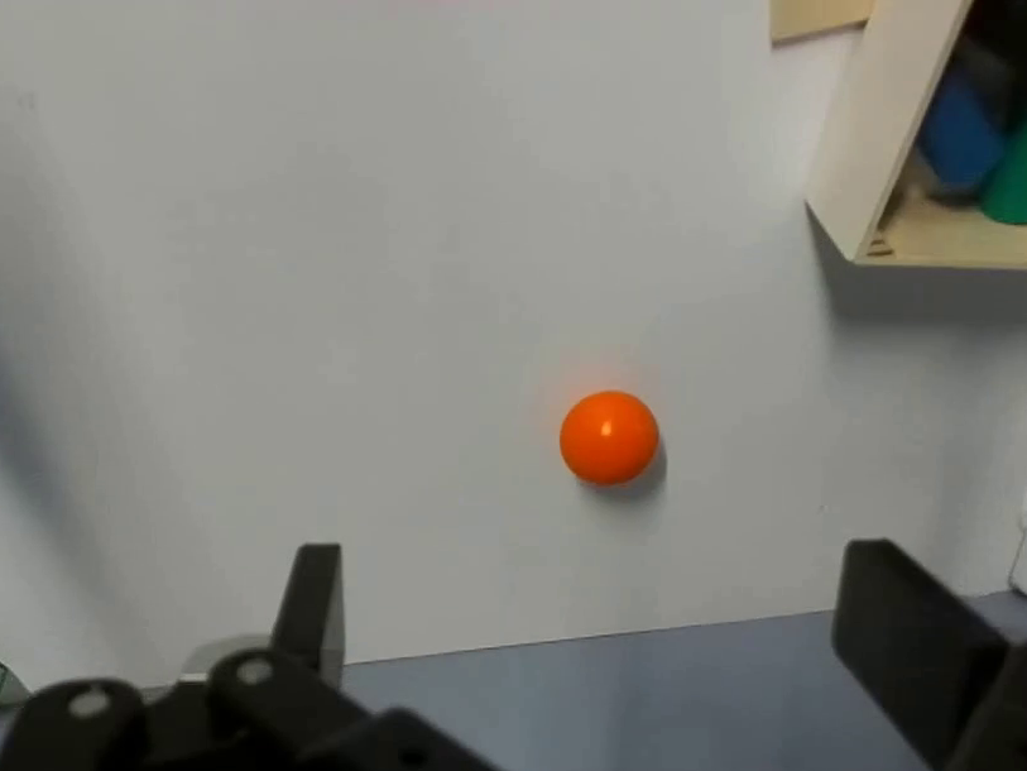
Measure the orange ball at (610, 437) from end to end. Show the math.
Physical size ≈ 5.0 cm
Edge pixels: (560, 437), (658, 437)
Size in the image = 658 − 560 = 98 px
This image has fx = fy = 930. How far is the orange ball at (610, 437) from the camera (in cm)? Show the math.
Distance = focal length × physical size / size in the image = 930 × 5.0 / 98 = 47.4 cm
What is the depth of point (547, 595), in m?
0.612
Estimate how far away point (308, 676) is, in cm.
11.3
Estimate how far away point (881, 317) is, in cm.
47.2
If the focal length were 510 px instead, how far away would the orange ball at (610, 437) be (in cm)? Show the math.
Distance = focal length × physical size / size in the image = 510 × 5.0 / 98 = 26.0 cm
